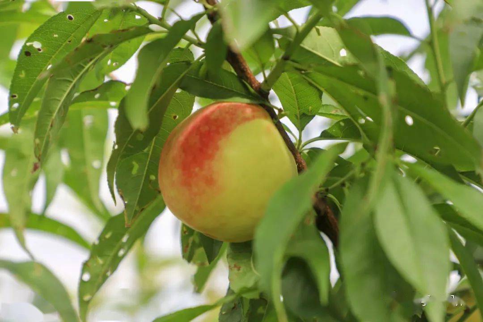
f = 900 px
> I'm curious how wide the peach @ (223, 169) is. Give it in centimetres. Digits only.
7
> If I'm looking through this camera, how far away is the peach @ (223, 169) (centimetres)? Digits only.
43
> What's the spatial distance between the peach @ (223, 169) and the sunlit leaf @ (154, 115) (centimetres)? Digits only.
6
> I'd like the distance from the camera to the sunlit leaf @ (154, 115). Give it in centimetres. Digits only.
47
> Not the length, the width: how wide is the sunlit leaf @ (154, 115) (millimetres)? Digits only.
25
